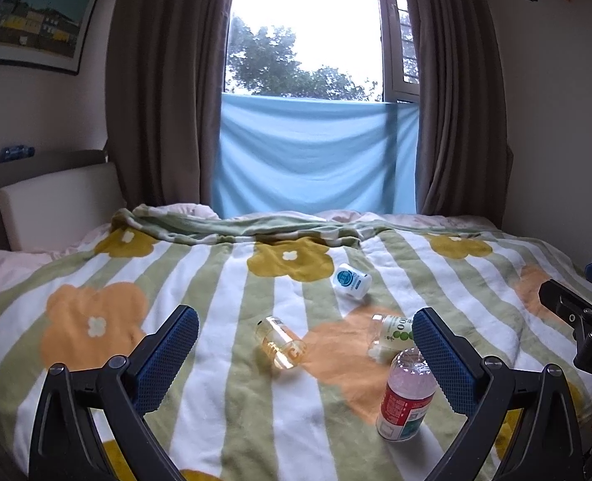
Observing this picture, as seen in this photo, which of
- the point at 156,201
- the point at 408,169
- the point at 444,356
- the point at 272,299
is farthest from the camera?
the point at 408,169

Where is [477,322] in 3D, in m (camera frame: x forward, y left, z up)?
(0.436, -0.395, -0.182)

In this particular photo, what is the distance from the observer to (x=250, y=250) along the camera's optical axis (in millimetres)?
767

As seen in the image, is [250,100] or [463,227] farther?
[250,100]

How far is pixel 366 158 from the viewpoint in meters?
1.25

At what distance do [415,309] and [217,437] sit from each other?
462 mm

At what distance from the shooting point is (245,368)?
0.38 m

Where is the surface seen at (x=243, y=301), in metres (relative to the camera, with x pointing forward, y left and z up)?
(0.551, 0.117, -0.135)

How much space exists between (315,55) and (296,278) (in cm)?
116.0

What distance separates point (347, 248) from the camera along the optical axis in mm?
775

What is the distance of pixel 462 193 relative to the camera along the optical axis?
113.9cm

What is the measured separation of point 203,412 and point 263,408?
0.09 metres

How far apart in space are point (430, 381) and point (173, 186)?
44.21 inches

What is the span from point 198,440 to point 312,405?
0.541 ft

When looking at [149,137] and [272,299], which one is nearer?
[272,299]

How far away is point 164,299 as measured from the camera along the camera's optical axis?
1.679ft

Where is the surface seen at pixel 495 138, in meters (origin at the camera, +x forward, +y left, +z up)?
(1.012, -1.094, 0.562)

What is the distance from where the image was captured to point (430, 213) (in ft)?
3.88

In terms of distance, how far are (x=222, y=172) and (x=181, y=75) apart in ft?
1.76

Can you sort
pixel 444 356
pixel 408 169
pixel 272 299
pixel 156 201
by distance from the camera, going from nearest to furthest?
pixel 444 356
pixel 272 299
pixel 156 201
pixel 408 169

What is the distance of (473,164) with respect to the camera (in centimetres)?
110.2

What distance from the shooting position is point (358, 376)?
356 mm

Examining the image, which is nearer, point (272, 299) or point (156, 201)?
point (272, 299)
